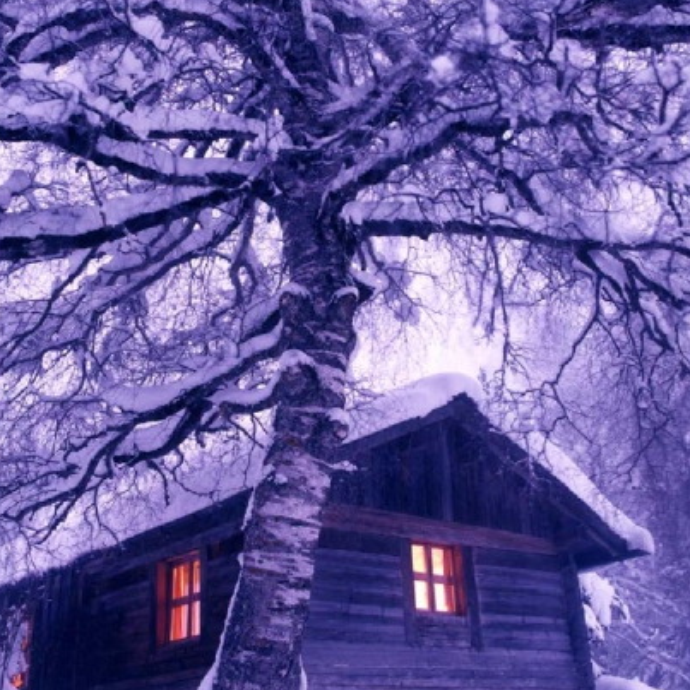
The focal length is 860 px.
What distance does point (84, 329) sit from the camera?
788 centimetres

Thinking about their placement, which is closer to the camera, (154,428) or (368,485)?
(154,428)

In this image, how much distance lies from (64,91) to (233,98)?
11.3 feet

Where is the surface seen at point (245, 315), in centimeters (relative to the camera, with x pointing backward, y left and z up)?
(-816, 95, 28)

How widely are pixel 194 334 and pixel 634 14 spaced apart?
17.0 feet

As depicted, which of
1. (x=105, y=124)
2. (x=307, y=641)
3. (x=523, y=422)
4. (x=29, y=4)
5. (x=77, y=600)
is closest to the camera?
(x=105, y=124)

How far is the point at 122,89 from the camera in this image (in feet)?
18.7

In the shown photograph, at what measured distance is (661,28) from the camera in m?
6.81

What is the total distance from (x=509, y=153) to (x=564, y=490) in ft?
23.6

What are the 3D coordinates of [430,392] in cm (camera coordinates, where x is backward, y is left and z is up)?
(-1180, -114, -63)

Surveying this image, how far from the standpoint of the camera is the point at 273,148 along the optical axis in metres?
6.46

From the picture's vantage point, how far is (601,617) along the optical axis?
20.0 metres

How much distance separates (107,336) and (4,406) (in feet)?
4.75

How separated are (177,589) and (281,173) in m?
8.52

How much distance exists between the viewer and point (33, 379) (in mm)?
7707

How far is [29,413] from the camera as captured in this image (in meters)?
7.63

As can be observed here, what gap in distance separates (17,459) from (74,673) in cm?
1023

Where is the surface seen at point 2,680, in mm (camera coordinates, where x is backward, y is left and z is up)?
(-14136, 5500, -5343)

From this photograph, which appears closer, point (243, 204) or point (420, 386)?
point (243, 204)

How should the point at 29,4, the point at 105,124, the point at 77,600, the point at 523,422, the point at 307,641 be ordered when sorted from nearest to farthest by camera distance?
the point at 105,124 → the point at 29,4 → the point at 523,422 → the point at 307,641 → the point at 77,600

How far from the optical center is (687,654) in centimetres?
2819

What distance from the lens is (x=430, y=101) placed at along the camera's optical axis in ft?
18.5

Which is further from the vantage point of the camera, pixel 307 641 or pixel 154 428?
pixel 307 641
